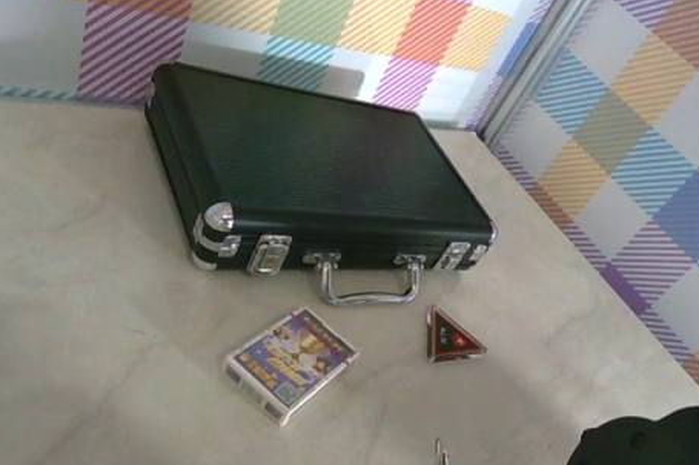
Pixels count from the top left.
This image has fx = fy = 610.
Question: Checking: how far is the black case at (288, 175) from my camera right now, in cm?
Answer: About 50 cm from the camera.

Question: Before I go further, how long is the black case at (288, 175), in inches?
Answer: It's 12 in long.

